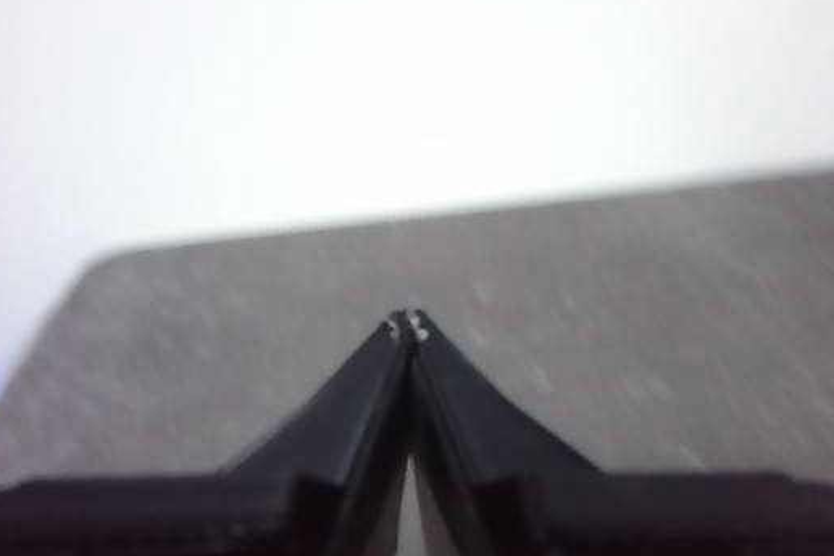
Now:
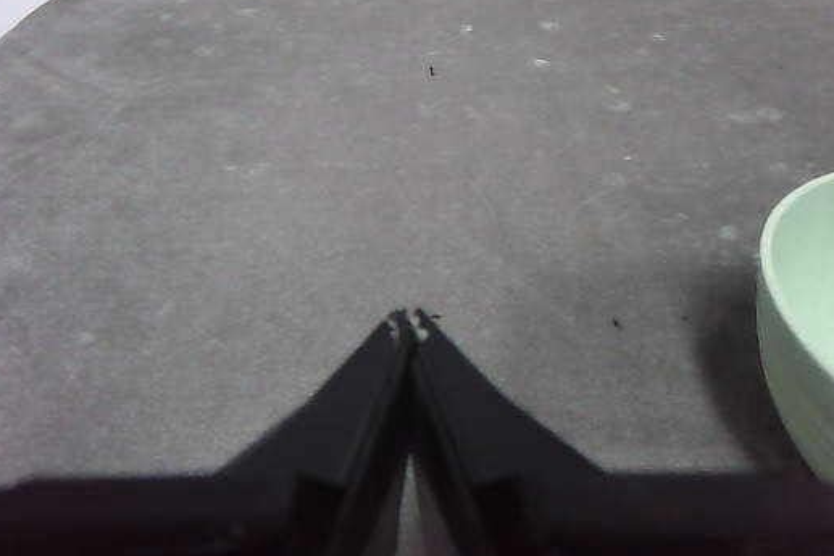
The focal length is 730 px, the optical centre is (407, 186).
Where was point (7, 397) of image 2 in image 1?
out of view
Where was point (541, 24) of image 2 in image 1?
[477, 295]
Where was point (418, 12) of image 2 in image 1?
[377, 287]
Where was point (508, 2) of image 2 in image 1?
[450, 270]
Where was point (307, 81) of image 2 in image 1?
[292, 378]
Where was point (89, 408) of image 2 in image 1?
out of view
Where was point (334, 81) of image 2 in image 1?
[315, 375]
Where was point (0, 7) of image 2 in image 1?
[15, 303]
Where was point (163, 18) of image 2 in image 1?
[164, 314]
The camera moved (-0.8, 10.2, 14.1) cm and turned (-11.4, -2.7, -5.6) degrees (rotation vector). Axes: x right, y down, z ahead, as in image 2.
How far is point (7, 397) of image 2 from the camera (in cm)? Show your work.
Same point in image 1: out of view, so can't triangulate
Estimated depth ≈ 27.4 cm
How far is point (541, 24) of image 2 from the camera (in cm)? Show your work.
Same point in image 1: (477, 295)
Lens distortion: small
Corrected for the turn = (477, 295) rotated by (11.4, 2.7, 5.6) degrees = (507, 157)
Shift in y = 157 - 24 = 133 px
Pixels from centre = 157 - 186 = -29 px
Depth = (focal length · move down - pixels from centre · move ahead) / shift = (730 · 10.2 - (-29) · 14.1) / 133 = (7446 - (-408.9)) / 133 = 7854.9 / 133 = 59.1 cm
